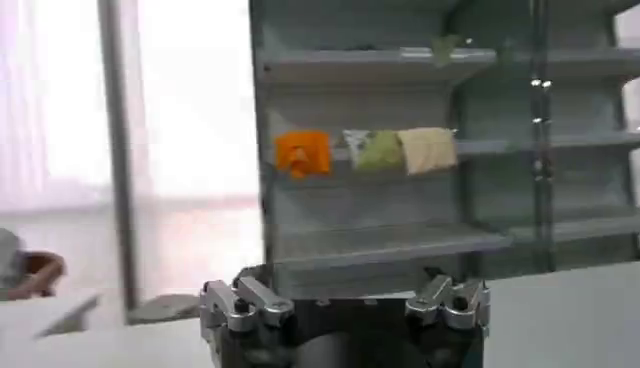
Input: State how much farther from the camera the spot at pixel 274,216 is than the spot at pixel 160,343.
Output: 1.00m.
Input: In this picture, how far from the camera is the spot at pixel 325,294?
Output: 1.48m.
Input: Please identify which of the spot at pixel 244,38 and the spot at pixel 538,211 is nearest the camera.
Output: The spot at pixel 538,211.
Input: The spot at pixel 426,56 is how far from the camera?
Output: 1.19m.
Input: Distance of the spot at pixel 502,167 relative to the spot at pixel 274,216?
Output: 0.99m.
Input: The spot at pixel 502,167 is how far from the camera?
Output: 1.36m.
